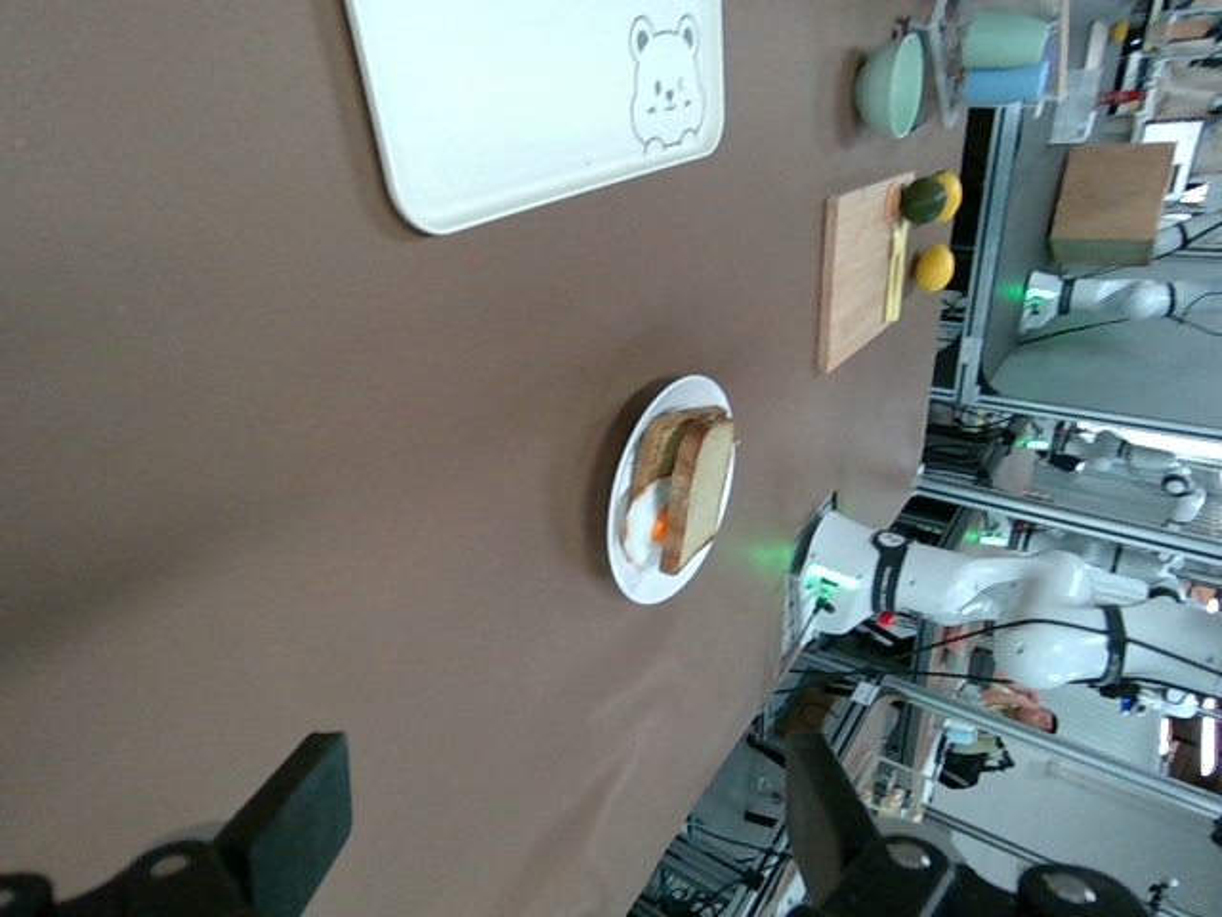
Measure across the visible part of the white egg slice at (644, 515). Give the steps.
Real size: about 8.1 cm
Opposite edges: (638, 568), (649, 484)
Apparent size = sqrt((649 - 638)^2 + (568 - 484)^2) = 85 px
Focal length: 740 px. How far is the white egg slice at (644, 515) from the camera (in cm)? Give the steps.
Depth = focal length * real size / apparent size = 740 * 8.1 / 85 = 70.5 cm
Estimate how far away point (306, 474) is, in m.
0.42
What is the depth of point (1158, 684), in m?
0.91
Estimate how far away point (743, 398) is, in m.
0.86
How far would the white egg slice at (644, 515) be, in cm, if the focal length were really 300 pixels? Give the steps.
Depth = focal length * real size / apparent size = 300 * 8.1 / 85 = 28.6 cm
